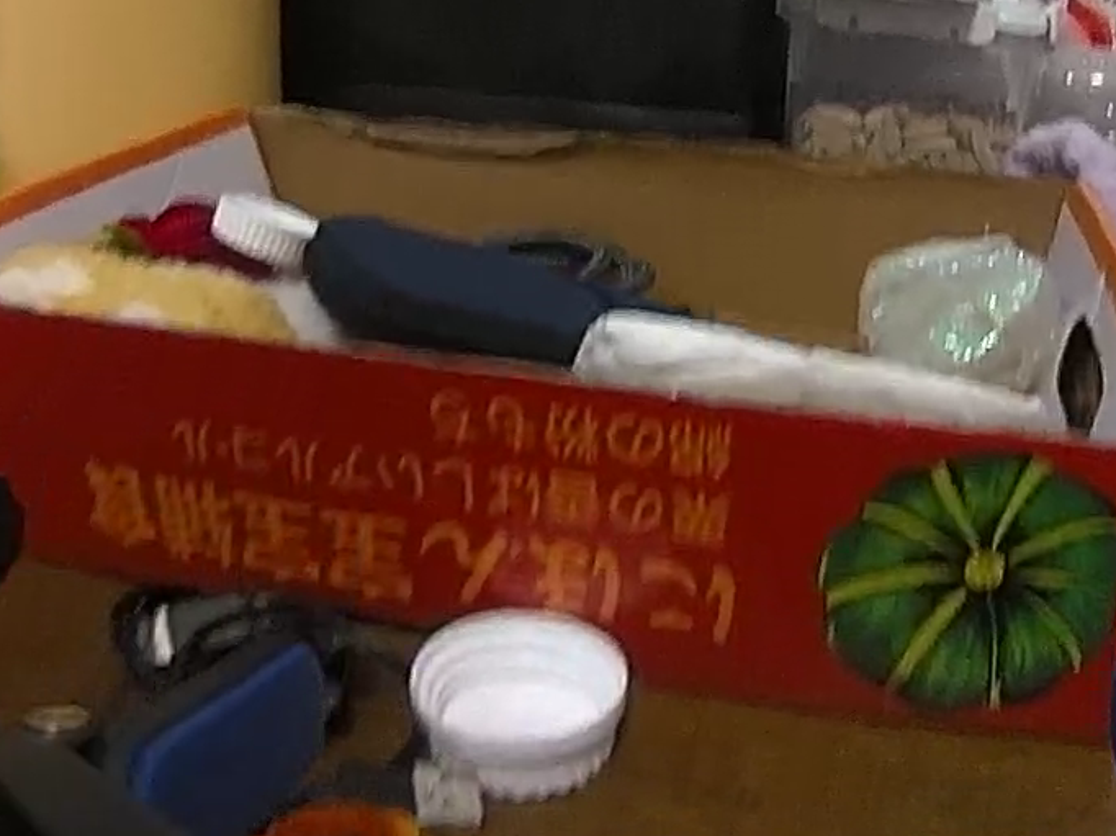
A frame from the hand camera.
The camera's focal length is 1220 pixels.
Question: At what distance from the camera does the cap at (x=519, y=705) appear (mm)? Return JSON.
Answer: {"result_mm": 218}

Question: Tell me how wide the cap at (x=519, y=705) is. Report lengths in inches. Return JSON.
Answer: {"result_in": 1.6}

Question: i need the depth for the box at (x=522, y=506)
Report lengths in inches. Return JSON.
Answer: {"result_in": 9.3}

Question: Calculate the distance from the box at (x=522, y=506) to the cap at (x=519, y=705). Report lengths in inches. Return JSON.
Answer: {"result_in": 1.6}

